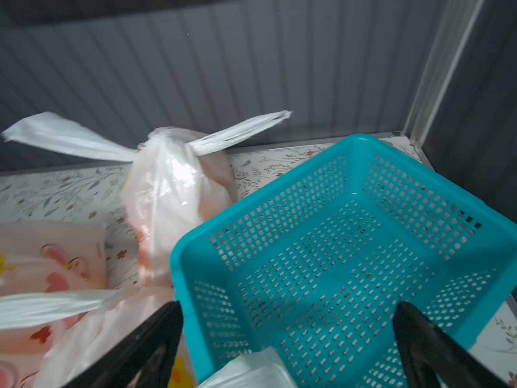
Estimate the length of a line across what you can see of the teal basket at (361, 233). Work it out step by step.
Real size ≈ 36.2 cm
Edges: (194, 367), (480, 200)
Size in pixels = sqrt((480 - 194)^2 + (367 - 200)^2) = 331 px
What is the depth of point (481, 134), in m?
0.372
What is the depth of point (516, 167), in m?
0.317
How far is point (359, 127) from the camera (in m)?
0.541
